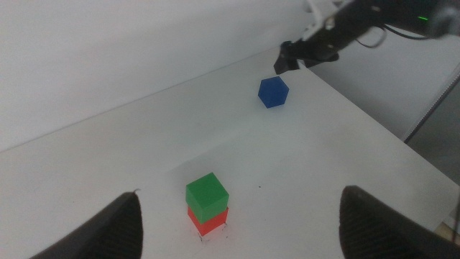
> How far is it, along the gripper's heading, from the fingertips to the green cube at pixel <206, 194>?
12.9 inches
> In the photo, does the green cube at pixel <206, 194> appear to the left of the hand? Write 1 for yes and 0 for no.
1
